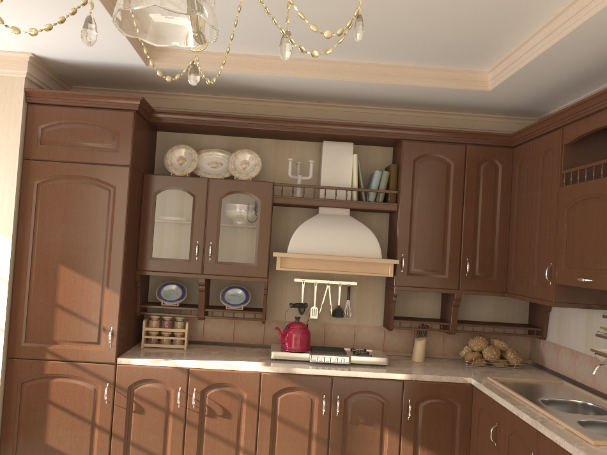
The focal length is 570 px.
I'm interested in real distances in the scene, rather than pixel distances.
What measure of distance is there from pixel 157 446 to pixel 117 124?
1.82m

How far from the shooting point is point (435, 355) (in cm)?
383

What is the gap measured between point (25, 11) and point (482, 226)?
2772 millimetres

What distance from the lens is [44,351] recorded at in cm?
313

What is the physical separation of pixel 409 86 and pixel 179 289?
75.2 inches

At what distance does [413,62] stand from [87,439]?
2.79 meters

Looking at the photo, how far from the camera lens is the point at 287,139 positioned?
382 cm

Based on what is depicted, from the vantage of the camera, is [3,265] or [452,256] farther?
[452,256]

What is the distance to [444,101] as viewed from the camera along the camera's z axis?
3.61 meters

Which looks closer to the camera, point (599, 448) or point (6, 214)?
point (599, 448)

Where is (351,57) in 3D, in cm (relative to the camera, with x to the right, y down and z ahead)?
(27, -96, 319)

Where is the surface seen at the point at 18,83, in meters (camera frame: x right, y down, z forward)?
(-1.59, -0.81, 3.14)

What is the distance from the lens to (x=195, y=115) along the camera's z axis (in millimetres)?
3490

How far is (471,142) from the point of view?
359 cm

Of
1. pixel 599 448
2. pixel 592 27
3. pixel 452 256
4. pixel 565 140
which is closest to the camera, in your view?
pixel 599 448

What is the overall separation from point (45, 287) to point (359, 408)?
1890mm

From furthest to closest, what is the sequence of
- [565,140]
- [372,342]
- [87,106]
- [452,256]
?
[372,342] → [452,256] → [87,106] → [565,140]

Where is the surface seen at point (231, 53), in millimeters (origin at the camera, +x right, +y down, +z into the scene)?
(-410, -991, 3224)

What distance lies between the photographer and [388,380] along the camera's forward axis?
10.6ft

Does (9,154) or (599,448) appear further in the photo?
(9,154)

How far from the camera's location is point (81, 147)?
3.19m

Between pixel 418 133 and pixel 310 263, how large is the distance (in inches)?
42.1

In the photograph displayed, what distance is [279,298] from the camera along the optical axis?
12.5 feet
